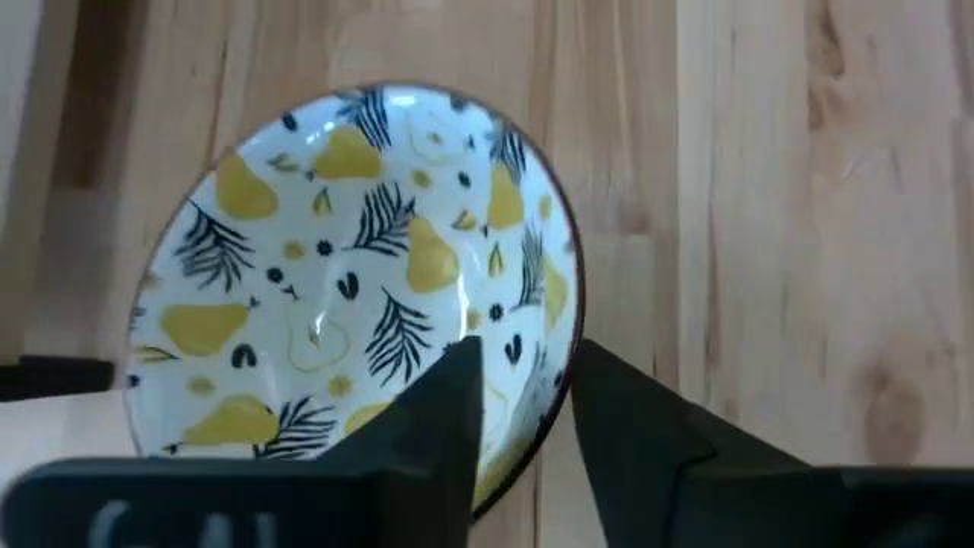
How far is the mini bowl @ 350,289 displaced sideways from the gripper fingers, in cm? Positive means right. -4.6
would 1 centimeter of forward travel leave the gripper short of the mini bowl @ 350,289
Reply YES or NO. YES
